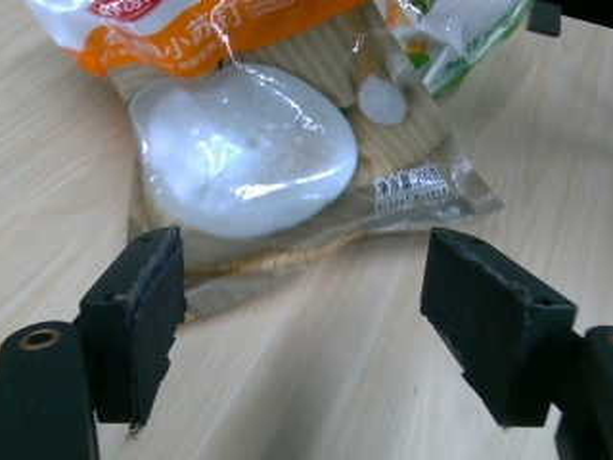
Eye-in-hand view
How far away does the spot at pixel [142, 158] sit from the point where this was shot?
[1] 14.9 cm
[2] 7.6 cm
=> 1
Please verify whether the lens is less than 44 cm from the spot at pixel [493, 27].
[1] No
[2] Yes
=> 2
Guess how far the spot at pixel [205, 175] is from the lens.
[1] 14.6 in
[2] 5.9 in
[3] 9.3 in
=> 2
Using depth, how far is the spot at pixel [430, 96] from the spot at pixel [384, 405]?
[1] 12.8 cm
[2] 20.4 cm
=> 1
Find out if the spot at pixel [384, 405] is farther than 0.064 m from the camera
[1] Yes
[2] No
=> 1
